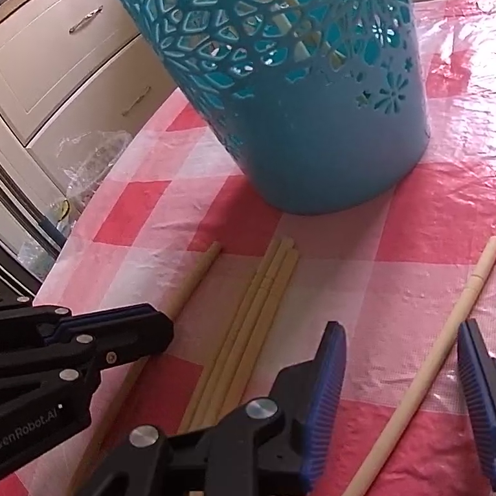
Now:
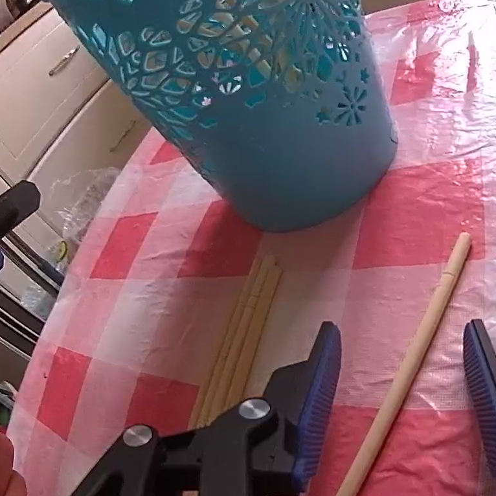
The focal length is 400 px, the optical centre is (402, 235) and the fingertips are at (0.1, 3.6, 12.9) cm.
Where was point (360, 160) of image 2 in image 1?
[392, 150]
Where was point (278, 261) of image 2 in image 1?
[296, 245]
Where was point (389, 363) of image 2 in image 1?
[408, 361]
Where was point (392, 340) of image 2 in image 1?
[413, 338]
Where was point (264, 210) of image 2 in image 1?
[286, 190]
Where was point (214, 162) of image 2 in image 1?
[241, 134]
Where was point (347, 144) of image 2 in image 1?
[381, 132]
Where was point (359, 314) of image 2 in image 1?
[379, 307]
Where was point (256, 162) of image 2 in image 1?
[288, 140]
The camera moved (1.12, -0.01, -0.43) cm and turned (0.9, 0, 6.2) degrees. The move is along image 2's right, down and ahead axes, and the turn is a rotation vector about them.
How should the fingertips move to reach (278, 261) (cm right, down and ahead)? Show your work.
Match in image 1: (296, 245)
Lens distortion: too large to triangulate
Depth ~ 18.0 cm
Right of the camera ~ -5.8 cm
Down from the camera ~ 1.2 cm
From the fingertips = (right, down, depth) - fingertips = (-5.8, 1.2, 18.0) - (0.1, 3.6, 12.9) = (-5.9, -2.4, 5.1) cm
If I closed now, would that point be between the fingertips? no
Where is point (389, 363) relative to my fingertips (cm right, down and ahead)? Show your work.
Match in image 1: (408, 361)
Lens distortion: small
Without the rotation = (408, 361) rotated by (-0.9, 0, -6.2) degrees = (422, 367)
Parallax in x = 422 - 389 = 33 px
Pixels from centre = 422 - 402 = 20 px
Depth = (focal length * move right - pixels from centre * move ahead) / parallax = (400 * 1.12 - 20 * (-0.43)) / 33 = (448 - (-8.6)) / 33 = 456.6 / 33 = 13.8 cm
Right of the camera ~ -0.5 cm
Down from the camera ~ 4.6 cm
From the fingertips = (right, down, depth) - fingertips = (-0.5, 4.6, 13.8) - (0.1, 3.6, 12.9) = (-0.6, 1.0, 0.9) cm
If I closed now, would that point be between the fingertips? maybe
